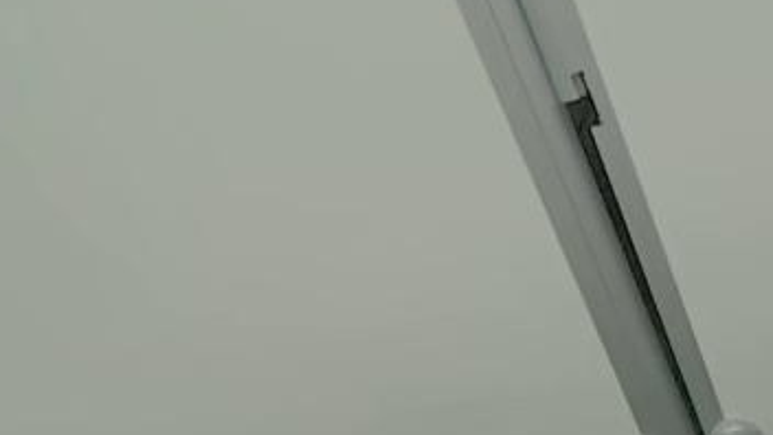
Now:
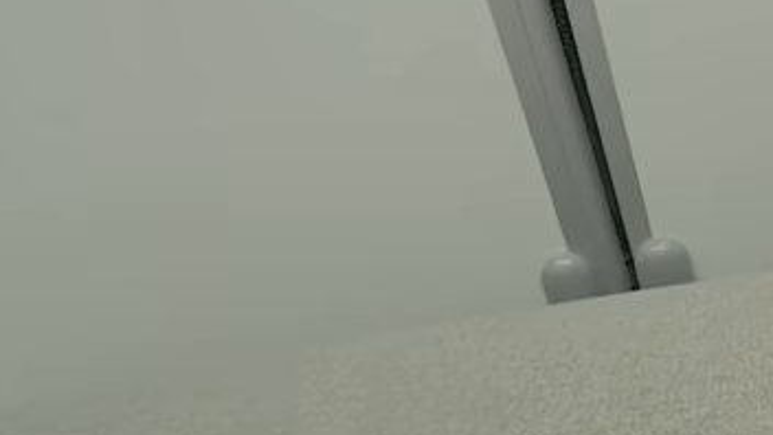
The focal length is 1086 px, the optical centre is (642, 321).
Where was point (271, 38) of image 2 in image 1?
[351, 268]
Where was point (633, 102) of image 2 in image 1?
[697, 299]
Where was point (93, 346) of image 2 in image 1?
out of view
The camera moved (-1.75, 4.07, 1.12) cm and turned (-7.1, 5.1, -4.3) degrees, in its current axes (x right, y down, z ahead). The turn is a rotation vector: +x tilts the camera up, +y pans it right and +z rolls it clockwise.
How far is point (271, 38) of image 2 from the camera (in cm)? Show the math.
Same point in image 1: (351, 268)
Lens distortion: small
Without the rotation = (351, 268) rotated by (7.1, -5.1, 4.3) degrees = (249, 102)
Shift in y = 102 − 38 = 64 px
Pixels from centre = 102 − 321 = -219 px
Depth = (focal length × move down − pixels from centre × move ahead) ÷ shift = (1086 × 4.07 − (-219) × 1.12) ÷ 64 = (4420.02 − (-245.28)) ÷ 64 = 4665.3 ÷ 64 = 72.9 cm
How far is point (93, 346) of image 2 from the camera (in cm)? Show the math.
Same point in image 1: out of view, so can't triangulate
Depth by eye ≈ 86.3 cm
